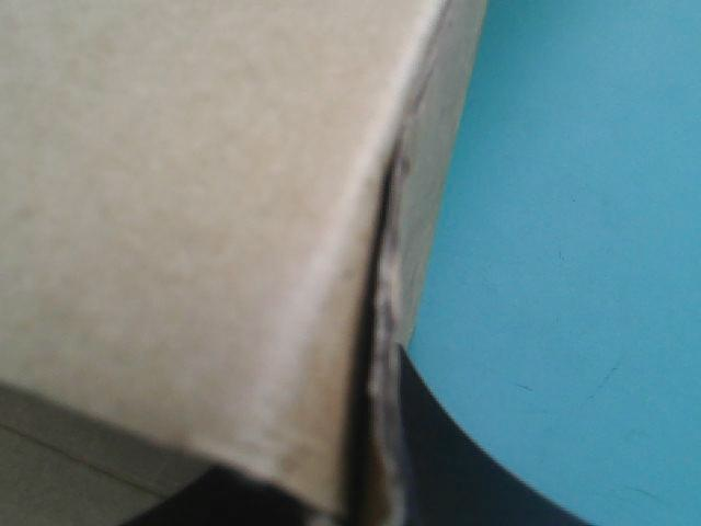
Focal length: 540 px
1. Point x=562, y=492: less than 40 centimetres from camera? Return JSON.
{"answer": true}
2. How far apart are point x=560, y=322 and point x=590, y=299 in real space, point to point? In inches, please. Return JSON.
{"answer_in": 0.7}
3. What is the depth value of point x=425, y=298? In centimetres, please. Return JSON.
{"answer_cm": 24.1}
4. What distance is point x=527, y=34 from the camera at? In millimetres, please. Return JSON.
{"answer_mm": 310}
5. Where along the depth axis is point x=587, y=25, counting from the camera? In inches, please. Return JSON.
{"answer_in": 12.2}
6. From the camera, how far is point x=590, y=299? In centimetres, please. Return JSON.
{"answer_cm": 23.6}
